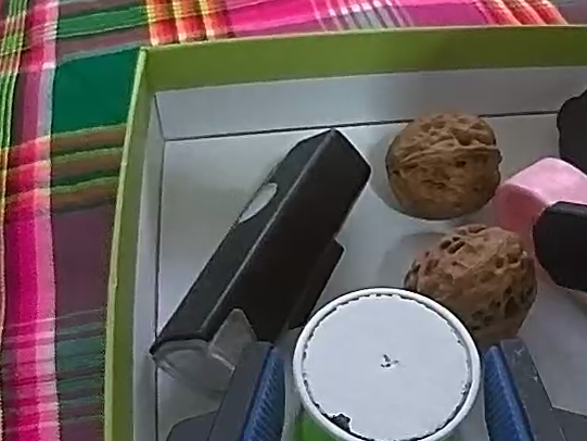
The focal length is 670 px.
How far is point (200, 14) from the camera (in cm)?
23.9
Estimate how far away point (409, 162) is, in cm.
16.9
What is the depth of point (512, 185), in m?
0.17
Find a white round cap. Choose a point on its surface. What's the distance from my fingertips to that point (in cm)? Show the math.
Where the fingertips would meet: pixel (381, 363), depth: about 13.1 cm
White round cap: pixel (385, 369), depth: about 11.7 cm
Forward = object depth - fingertip depth = 11.7 - 13.1 = -1.4 cm
Right of the fingertips: about 0.1 cm
Down from the fingertips: about -0.2 cm
Distance = sqrt(forward^2 + right^2 + down^2) = sqrt((-1.4)^2 + 0.1^2 + (-0.2)^2) = 1.4 cm
